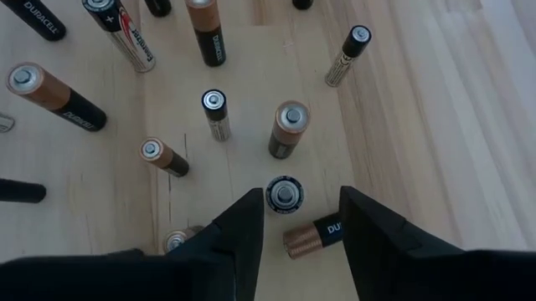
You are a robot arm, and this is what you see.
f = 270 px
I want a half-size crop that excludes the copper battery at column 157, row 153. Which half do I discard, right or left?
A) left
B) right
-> A)
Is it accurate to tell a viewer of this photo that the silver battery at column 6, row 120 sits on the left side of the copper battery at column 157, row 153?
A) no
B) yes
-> B)
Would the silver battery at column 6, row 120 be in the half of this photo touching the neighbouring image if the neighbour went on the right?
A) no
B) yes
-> A)
